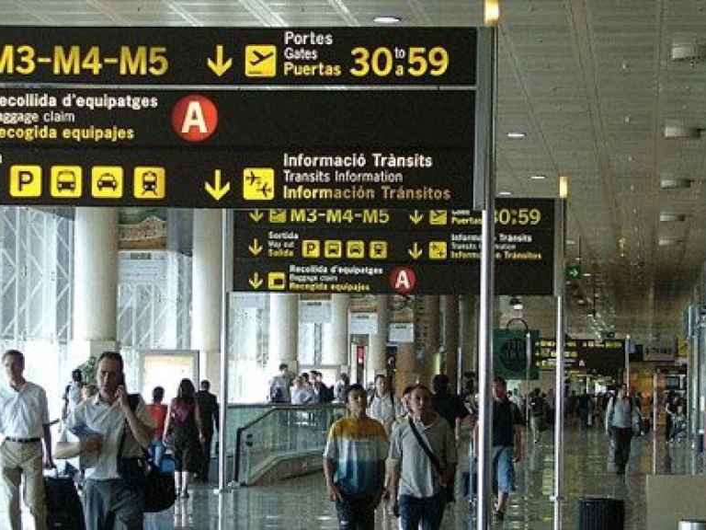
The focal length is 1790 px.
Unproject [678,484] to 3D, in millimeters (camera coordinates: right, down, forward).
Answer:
(2714, 1826, 14858)

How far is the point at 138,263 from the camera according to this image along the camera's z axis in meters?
37.9

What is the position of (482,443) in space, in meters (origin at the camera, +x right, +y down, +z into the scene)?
(0.72, 0.99, 9.98)

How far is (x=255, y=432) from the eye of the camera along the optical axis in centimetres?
3048

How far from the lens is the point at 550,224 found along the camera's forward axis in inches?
898

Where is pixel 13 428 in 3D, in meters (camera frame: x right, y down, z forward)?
(-3.11, 1.49, 16.41)

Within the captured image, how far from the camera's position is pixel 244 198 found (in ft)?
38.1

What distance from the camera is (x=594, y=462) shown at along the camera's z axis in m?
42.7

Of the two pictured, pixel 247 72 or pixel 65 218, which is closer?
pixel 247 72

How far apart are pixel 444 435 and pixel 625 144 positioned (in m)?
18.8

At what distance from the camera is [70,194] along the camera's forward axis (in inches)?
467

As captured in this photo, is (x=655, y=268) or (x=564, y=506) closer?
(x=564, y=506)

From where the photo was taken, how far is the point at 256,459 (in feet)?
101

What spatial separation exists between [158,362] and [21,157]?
2064 centimetres

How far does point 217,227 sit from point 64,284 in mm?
4751

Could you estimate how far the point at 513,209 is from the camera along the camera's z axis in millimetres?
22877

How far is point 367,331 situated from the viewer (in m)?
61.4

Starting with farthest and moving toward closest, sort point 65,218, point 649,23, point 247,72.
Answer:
point 65,218 > point 649,23 > point 247,72

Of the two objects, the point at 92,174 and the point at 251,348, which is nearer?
the point at 92,174

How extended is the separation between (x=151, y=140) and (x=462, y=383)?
44.5 meters

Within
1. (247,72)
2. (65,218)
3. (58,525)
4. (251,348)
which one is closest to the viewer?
(247,72)

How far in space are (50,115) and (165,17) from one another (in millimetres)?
11116

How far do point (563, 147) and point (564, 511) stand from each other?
10.9 meters
